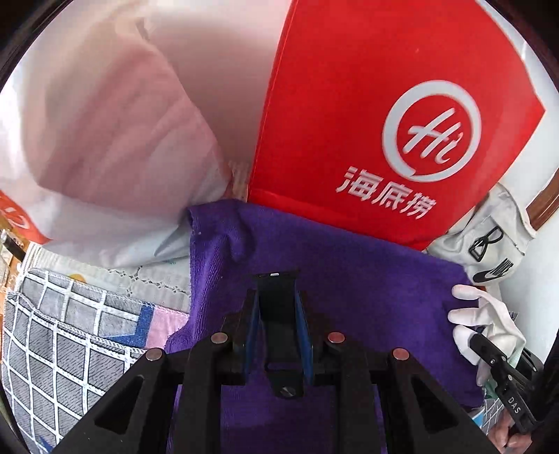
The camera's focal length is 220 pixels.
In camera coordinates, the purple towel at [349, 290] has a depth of 20.0 centimetres.
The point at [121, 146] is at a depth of 7.1 centimetres.
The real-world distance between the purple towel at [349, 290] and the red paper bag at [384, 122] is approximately 15.4 centimetres.
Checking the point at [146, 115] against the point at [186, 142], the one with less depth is the point at [146, 115].
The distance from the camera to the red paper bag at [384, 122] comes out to 10.5 centimetres.
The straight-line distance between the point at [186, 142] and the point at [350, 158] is 10.9 centimetres.
